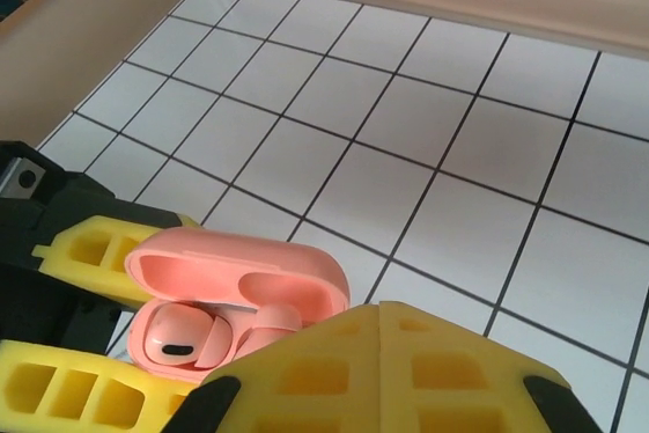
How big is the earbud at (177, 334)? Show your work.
Real size ≈ 2.2 cm
Endpoints: (146, 332), (232, 339)
Size in the image = sqrt((232 - 146)^2 + (339 - 332)^2) = 86 px
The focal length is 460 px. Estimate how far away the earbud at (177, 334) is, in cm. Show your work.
Depth = focal length * real size / size in the image = 460 * 2.2 / 86 = 11.8 cm
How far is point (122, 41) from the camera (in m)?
0.715
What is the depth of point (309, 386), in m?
0.070
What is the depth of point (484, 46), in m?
0.524
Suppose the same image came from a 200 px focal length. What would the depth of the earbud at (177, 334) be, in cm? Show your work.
Depth = focal length * real size / size in the image = 200 * 2.2 / 86 = 5.1 cm
